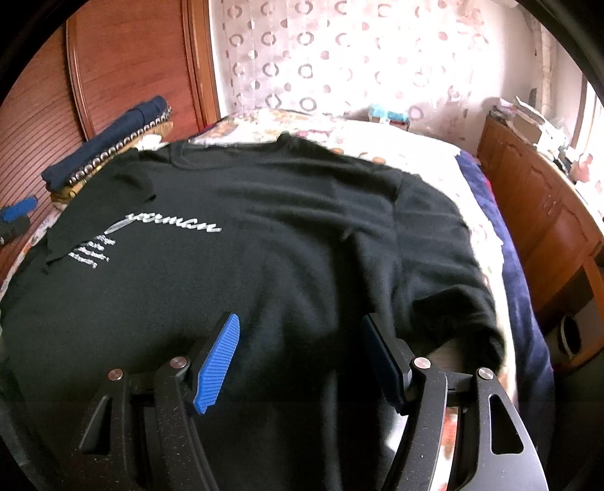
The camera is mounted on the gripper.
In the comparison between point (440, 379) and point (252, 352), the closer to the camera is point (440, 379).
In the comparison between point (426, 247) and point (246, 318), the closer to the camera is point (246, 318).
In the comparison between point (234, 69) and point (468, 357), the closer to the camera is point (468, 357).
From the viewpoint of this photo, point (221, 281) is 0.170 m away.
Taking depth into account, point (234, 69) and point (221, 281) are 2.238 m apart.
